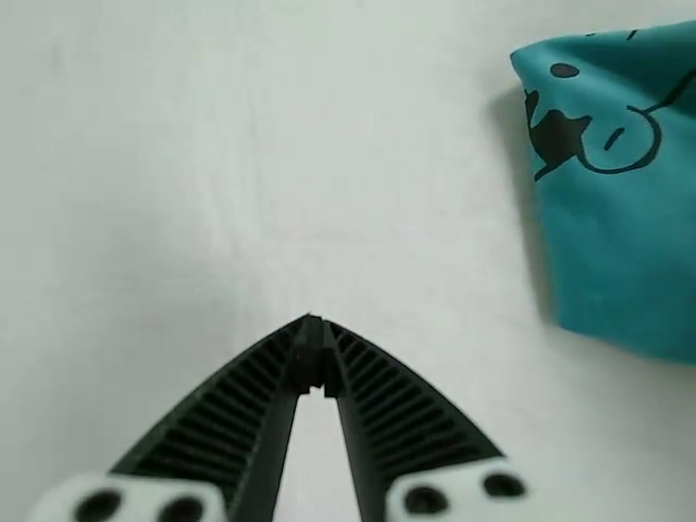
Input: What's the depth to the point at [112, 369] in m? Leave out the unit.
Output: 0.252
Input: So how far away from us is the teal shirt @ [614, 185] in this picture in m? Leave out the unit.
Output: 0.194
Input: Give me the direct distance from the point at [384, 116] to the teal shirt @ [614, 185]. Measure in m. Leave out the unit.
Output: 0.108
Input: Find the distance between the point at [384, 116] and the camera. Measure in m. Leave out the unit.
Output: 0.243
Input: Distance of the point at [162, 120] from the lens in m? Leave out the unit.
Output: 0.275
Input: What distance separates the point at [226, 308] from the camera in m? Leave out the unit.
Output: 0.243
